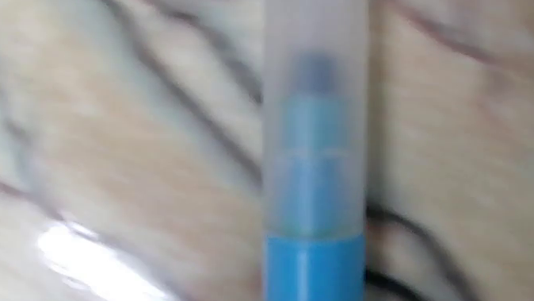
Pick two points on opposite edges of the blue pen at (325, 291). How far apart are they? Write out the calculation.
Real size ≈ 1.4 cm
Edge pixels: (265, 290), (362, 292)
Apparent size = √((362 - 265)² + (292 - 290)²) = 97 px
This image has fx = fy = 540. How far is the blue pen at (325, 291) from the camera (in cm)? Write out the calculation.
Distance from the camera = focal length × real size / apparent size = 540 × 1.4 / 97 = 7.8 cm
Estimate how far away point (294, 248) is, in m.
0.075
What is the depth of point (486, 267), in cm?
8.7
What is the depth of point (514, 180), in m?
0.085
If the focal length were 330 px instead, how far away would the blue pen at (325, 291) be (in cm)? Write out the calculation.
Distance from the camera = focal length × real size / apparent size = 330 × 1.4 / 97 = 4.8 cm
